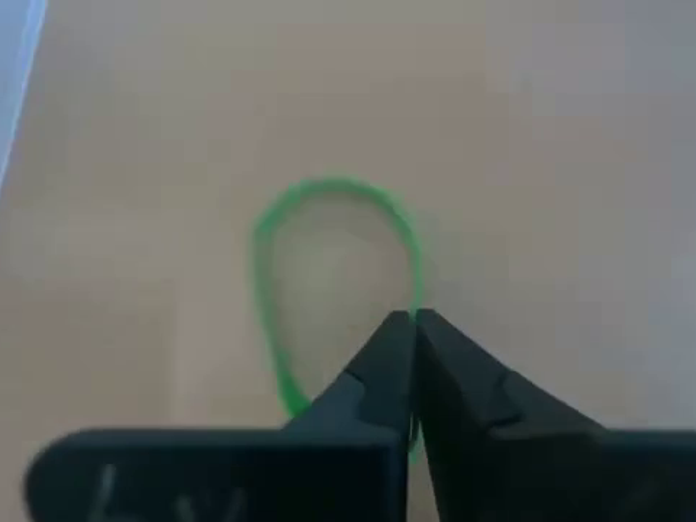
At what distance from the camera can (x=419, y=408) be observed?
95mm

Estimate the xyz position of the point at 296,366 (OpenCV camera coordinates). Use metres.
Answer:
(-0.012, 0.025, 0.112)

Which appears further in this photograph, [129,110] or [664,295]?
[129,110]

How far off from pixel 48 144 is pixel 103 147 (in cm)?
1.6

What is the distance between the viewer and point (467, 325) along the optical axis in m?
0.109

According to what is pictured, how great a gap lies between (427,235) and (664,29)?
80 mm

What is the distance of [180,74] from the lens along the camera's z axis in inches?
4.97

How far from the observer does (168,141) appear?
12.4cm

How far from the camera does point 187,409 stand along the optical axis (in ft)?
0.371

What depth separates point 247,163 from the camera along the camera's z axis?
0.120 meters

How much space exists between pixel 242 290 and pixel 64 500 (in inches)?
3.17

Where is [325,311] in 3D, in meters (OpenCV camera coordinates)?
(-0.005, 0.012, 0.113)

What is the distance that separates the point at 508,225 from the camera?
0.111 meters

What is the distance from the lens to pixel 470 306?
10.9 centimetres

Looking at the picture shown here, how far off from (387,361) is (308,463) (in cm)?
4.6

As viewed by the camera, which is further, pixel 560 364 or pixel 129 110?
pixel 129 110
